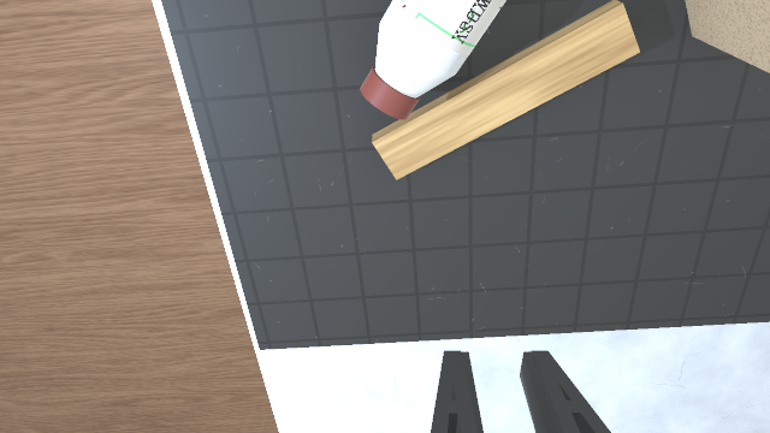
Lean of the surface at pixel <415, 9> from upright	53°
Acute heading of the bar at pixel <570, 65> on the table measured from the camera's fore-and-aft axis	58°
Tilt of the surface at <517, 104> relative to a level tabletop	0°
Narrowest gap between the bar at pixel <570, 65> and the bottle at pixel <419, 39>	1 centimeter
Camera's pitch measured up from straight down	31°
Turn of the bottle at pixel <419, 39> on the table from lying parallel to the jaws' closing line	59°
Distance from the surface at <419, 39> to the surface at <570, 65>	9 centimeters
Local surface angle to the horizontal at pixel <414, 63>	24°
